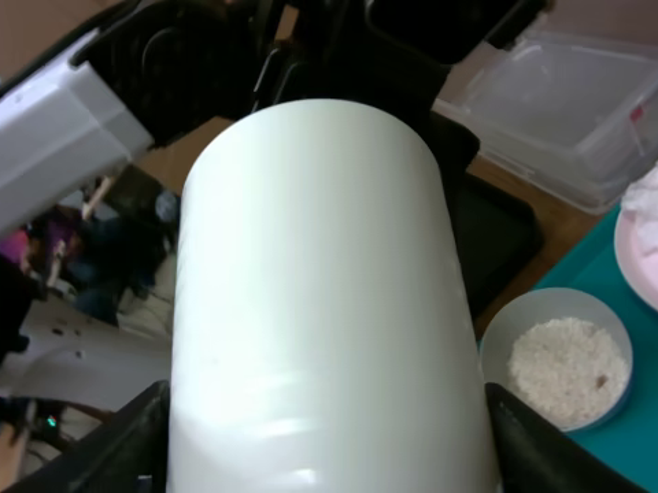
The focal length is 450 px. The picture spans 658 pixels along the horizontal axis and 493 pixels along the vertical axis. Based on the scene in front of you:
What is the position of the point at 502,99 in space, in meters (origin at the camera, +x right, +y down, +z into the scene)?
(0.240, -0.204, 0.615)

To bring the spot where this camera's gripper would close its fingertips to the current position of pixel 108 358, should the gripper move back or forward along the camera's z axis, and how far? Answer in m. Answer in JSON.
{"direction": "forward", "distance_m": 0.242}

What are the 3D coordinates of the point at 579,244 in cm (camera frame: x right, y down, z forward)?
(24.0, -0.2, 42.6)

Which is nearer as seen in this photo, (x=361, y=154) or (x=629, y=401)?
(x=361, y=154)

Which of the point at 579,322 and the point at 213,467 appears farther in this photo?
the point at 579,322

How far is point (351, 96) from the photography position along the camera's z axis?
0.157 metres

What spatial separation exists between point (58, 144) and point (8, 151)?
0.91 inches

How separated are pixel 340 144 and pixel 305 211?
0.70 inches

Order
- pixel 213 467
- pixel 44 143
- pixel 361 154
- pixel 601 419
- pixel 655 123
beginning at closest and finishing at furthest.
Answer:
1. pixel 213 467
2. pixel 361 154
3. pixel 44 143
4. pixel 601 419
5. pixel 655 123

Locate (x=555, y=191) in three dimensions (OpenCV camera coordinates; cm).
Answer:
(24.7, -6.1, 48.4)

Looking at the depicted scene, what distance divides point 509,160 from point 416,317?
512 millimetres

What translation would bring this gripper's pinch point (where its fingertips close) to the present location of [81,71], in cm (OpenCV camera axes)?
(-10.8, -11.1, 9.8)

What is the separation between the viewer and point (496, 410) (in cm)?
8.2

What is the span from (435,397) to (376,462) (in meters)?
0.015

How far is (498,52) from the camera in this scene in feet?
2.111

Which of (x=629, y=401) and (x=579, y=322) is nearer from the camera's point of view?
(x=629, y=401)

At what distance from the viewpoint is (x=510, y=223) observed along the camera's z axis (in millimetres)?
499

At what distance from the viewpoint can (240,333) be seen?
0.077 m

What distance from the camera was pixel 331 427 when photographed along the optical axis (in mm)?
68

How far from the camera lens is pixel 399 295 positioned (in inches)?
3.14

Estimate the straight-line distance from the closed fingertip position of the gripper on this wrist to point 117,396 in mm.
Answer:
320

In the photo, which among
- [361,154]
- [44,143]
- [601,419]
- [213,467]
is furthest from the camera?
[601,419]

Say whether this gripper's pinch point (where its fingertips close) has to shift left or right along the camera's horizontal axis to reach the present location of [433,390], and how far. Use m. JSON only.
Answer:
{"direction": "right", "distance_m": 0.018}

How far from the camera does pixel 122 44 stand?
19.1 cm

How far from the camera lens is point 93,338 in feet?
1.098

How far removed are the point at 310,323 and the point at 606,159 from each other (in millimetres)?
413

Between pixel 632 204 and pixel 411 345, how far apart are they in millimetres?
413
